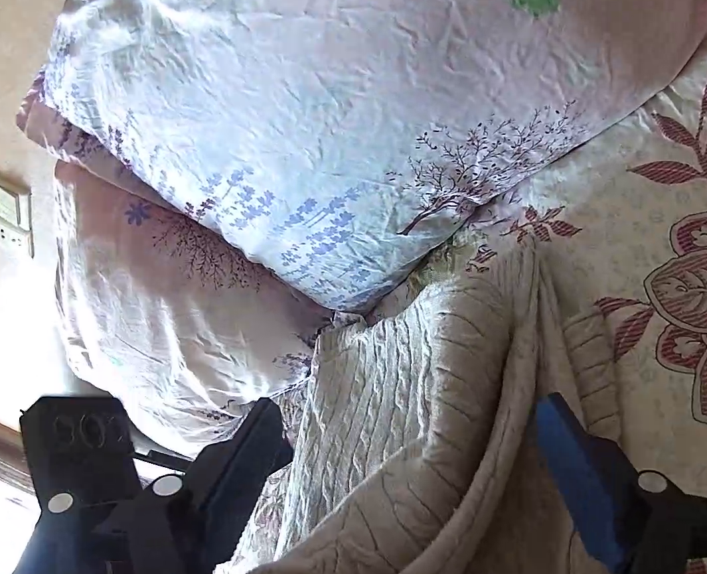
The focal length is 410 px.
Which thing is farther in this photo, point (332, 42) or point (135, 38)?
point (135, 38)

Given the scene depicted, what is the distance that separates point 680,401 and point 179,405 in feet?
1.726

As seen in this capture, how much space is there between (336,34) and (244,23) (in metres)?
0.047

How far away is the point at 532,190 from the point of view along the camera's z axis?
0.776 ft

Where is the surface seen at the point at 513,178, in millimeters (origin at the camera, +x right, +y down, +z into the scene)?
(97, -68, 232)

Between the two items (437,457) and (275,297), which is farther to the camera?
(275,297)

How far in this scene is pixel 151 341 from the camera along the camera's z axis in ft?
1.290

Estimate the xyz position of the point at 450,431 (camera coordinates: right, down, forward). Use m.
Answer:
(0.035, 0.054, 0.143)

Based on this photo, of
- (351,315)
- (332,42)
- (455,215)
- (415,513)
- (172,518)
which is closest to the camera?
(172,518)

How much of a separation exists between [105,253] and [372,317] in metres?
0.263

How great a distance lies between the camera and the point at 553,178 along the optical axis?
22.3 centimetres

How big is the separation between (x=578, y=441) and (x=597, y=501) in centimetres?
1.8

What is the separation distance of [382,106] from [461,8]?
0.202ft

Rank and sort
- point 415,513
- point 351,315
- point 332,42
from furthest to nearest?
point 351,315 → point 332,42 → point 415,513

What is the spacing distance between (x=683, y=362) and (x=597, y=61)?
0.145 m

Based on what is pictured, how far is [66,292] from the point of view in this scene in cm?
40.1

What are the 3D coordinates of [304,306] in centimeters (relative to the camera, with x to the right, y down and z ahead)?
(-4.7, 1.8, 39.0)

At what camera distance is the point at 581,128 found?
18.8cm

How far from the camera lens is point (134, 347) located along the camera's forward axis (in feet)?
1.327

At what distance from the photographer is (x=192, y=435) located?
1.842 ft

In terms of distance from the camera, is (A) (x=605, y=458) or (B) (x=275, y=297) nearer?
(A) (x=605, y=458)

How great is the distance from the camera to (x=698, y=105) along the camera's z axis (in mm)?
146

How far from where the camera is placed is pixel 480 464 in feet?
0.441
